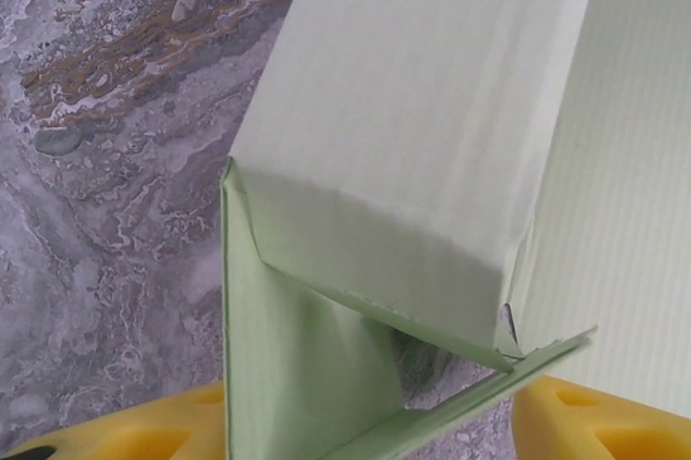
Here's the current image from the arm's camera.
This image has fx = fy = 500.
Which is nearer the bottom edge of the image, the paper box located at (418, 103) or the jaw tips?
the jaw tips
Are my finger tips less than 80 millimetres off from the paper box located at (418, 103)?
yes
